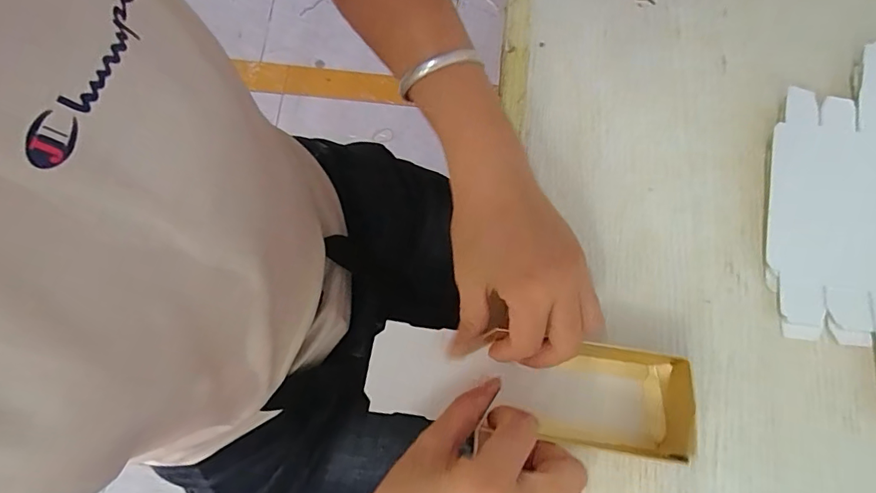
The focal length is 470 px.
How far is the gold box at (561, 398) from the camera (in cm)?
27.5
